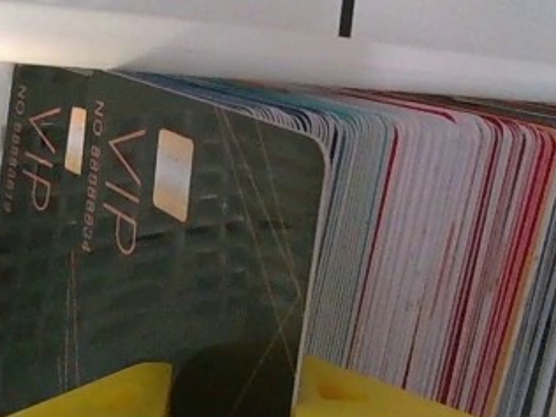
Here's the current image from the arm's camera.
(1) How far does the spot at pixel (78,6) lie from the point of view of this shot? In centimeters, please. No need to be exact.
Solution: approximately 13 centimeters
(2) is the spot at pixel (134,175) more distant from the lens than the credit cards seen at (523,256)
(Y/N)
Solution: N
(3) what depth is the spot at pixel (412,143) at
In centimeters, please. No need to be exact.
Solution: approximately 12 centimeters
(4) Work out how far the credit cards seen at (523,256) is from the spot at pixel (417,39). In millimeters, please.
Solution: approximately 71 millimeters
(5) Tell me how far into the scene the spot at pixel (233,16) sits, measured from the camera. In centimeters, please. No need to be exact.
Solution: approximately 15 centimeters
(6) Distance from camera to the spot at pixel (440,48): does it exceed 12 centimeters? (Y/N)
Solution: Y
